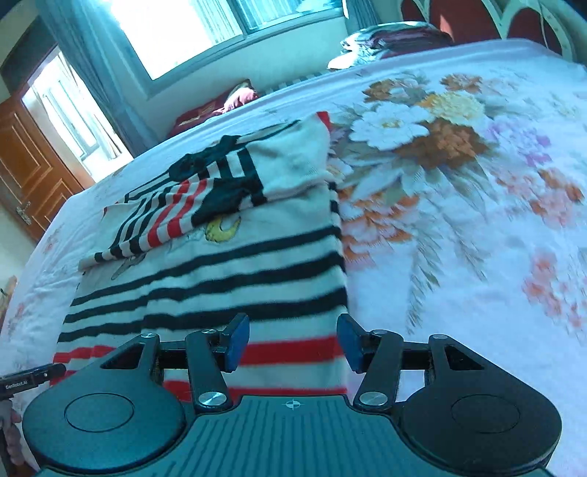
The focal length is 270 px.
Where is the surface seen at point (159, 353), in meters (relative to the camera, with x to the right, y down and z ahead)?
(-0.043, 0.032, 0.077)

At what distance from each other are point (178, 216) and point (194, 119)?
1.513 metres

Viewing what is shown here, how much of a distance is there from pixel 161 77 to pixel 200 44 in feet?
1.293

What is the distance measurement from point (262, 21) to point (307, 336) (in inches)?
86.05

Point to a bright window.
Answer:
(191, 33)

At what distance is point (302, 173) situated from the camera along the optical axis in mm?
320

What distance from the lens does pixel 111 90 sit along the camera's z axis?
1414mm

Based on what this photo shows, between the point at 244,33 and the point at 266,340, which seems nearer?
the point at 266,340

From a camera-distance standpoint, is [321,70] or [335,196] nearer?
[335,196]

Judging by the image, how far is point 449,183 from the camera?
0.242 meters

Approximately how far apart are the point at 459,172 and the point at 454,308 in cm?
16.1

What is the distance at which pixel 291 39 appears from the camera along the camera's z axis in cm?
151.0

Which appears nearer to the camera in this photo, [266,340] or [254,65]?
[266,340]

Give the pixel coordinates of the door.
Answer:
(33, 176)

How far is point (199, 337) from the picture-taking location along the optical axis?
0.087 metres

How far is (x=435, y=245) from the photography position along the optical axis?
206 millimetres

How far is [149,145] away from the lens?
5.901 feet

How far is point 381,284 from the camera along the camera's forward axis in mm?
203

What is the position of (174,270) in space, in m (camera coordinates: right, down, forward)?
(-0.139, 0.020, 0.299)

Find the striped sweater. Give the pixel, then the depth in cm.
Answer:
[234,264], 26.5 cm
